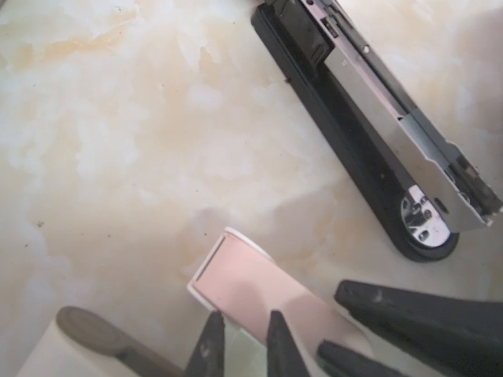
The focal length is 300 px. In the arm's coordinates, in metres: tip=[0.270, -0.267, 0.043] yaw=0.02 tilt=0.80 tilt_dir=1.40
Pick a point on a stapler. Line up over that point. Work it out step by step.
Stapler: pixel (360, 73)
Going straight down, the gripper lands at: (237, 328)
Error right in the picture: about 0.057 m
Error up in the picture: about 0.095 m
Picture right, in the arm's axes = (cos(yaw), sin(yaw)) = (cos(0.02), sin(0.02)) = (1.000, 0.020)
Picture up, in the arm's axes = (-sin(yaw), cos(yaw)) = (-0.020, 1.000)
Move = error right * picture right + error up * picture up = 0.057 * (1.000, 0.020) + 0.095 * (-0.020, 1.000) = (0.055, 0.096) m
Target = tip + move = (0.270, -0.267) + (0.055, 0.096) = (0.325, -0.171) m
Distance to move = sqrt(0.055^2 + 0.096^2) = 0.111 m
Already lined up (within 0.02 m)? 0.111 >= 0.02, so no
